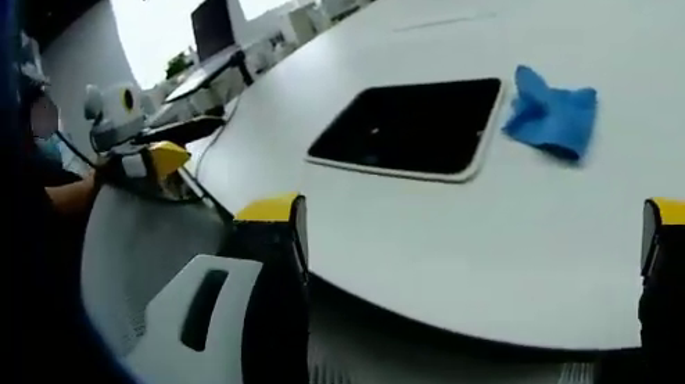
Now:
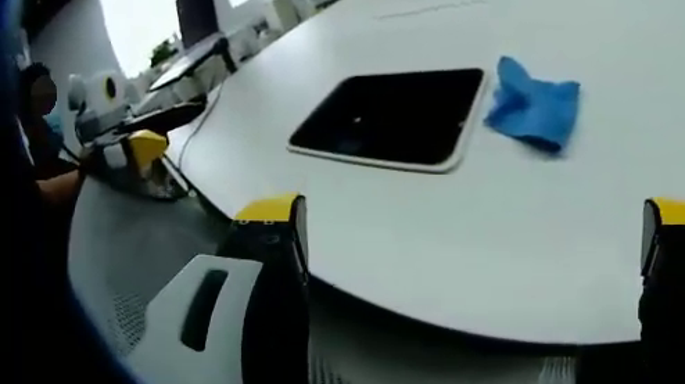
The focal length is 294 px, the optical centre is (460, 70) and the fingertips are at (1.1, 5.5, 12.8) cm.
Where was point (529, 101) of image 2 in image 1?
[547, 110]
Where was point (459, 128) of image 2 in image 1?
[478, 137]
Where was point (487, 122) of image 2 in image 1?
[505, 131]
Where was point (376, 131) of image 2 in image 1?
[394, 141]
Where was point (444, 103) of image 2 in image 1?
[462, 113]
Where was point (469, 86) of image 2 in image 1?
[487, 96]
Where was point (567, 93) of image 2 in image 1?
[585, 101]
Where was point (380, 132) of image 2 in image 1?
[398, 143]
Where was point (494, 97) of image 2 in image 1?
[512, 106]
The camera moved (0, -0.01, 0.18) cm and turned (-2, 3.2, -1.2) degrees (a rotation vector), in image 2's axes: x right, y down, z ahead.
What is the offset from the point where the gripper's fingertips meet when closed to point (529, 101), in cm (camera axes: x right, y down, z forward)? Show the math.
In image 1: (547, 110)
Lens distortion: small
Corrected for the turn = (547, 110) rotated by (2, -3.2, 1.2) degrees = (528, 101)
Parallax in x = 528 − 529 = -1 px, too small to triangulate
Depth by eye ≈ 26.6 cm
Right of the camera = (x − centre x) × depth ÷ focal length = (529 − 460) × 26.6 ÷ 294 = 6.2 cm
Down from the camera = (y − centre y) × depth ÷ focal length = (101 − 70) × 26.6 ÷ 294 = 2.8 cm
Offset = (right, down, depth) − fingertips = (6.2, 2.8, 26.6) − (1.1, 5.5, 12.8) = (5.1, -2.7, 13.8) cm
If I closed now, would that point be between the fingertips? no
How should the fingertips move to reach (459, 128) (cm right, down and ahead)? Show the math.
In image 1: (478, 137)
Lens distortion: small
Corrected for the turn = (478, 137) rotated by (2, -3.2, 1.2) degrees = (460, 126)
Parallax in y = 126 − 128 = -2 px, too small to triangulate
Depth by eye ≈ 27.6 cm
Right of the camera = (x − centre x) × depth ÷ focal length = (459 − 460) × 27.6 ÷ 294 = -0.1 cm
Down from the camera = (y − centre y) × depth ÷ focal length = (128 − 70) × 27.6 ÷ 294 = 5.4 cm
Offset = (right, down, depth) − fingertips = (-0.1, 5.4, 27.6) − (1.1, 5.5, 12.8) = (-1.2, -0.1, 14.8) cm
If I closed now, would that point be between the fingertips? no
